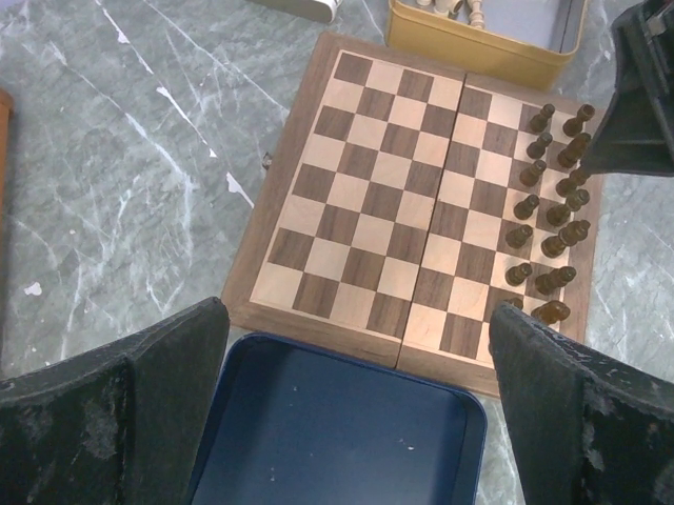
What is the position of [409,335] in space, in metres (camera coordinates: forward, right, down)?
(0.348, 0.056, 0.064)

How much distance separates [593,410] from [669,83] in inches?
9.66

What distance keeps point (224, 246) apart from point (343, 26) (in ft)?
0.853

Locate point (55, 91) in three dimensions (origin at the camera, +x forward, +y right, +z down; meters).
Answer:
(0.441, -0.259, -0.149)

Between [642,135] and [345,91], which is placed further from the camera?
[345,91]

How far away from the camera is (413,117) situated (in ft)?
1.339

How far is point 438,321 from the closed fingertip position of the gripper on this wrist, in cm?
21.8

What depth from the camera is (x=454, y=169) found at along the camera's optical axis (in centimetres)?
39.2

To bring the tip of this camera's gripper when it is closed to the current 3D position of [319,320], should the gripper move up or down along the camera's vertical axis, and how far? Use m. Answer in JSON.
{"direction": "down", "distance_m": 0.034}

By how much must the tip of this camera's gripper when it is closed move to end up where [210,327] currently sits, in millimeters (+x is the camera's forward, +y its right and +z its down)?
(-11, -44, 4)

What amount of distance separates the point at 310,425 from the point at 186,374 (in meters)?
0.251

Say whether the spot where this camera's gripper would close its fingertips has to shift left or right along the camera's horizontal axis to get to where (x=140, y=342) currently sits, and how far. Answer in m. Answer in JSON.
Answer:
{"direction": "left", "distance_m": 0.051}

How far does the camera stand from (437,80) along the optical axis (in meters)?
0.421

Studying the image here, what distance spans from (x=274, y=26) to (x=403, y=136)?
188 millimetres

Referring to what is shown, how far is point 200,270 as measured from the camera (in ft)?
1.277

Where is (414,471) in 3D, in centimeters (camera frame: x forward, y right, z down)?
(33.9, 5.9, 16.7)

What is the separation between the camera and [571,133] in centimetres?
40.3

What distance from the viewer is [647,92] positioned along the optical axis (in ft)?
0.789

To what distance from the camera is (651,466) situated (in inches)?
2.28

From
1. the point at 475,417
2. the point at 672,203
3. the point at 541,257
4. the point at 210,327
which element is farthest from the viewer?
the point at 672,203

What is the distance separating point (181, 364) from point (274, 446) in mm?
256

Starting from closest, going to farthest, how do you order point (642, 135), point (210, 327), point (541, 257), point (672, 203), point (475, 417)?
point (210, 327) < point (642, 135) < point (475, 417) < point (541, 257) < point (672, 203)

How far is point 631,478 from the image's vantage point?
63 millimetres

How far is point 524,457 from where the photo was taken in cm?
11.0

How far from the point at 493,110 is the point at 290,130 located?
18.8 cm

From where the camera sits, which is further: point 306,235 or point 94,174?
point 94,174

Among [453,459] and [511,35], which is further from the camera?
[511,35]
